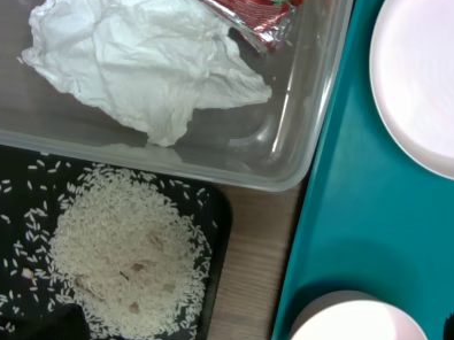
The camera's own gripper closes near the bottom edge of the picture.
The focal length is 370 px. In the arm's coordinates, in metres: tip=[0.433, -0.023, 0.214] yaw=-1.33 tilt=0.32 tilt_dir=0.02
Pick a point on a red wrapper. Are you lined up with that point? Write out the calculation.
Red wrapper: at (258, 7)
Spot straight below the gripper: (247, 197)
Offset right in the picture ~ 0.006 m
Offset up in the picture ~ 0.139 m
Picture right, in the arm's axes = (cos(yaw), sin(yaw)) = (cos(-1.33), sin(-1.33)) = (0.238, -0.971)
Picture up, in the arm's axes = (-sin(yaw), cos(yaw)) = (0.971, 0.238)
Move = offset right * picture right + offset up * picture up = 0.006 * (0.238, -0.971) + 0.139 * (0.971, 0.238) = (0.136, 0.027) m
Target = tip + move = (0.433, -0.023) + (0.136, 0.027) = (0.569, 0.004) m
Length of the move = sqrt(0.136**2 + 0.027**2) = 0.139 m
Lined up (within 0.02 m)? 0.139 >= 0.02, so no
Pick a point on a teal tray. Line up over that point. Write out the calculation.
Teal tray: at (410, 237)
Spot straight below the gripper: (247, 197)
Offset right in the picture ~ 0.142 m
Offset up in the picture ~ -0.035 m
Picture right, in the arm's axes = (cos(yaw), sin(yaw)) = (cos(-1.33), sin(-1.33)) = (0.238, -0.971)
Picture up, in the arm's axes = (-sin(yaw), cos(yaw)) = (0.971, 0.238)
Move = offset right * picture right + offset up * picture up = 0.142 * (0.238, -0.971) + (-0.035) * (0.971, 0.238) = (0.000, -0.146) m
Target = tip + move = (0.433, -0.023) + (0.000, -0.146) = (0.433, -0.169) m
Length of the move = sqrt(0.000**2 + (-0.146)**2) = 0.146 m
Lined up to begin with (within 0.02 m)? 0.146 >= 0.02, so no
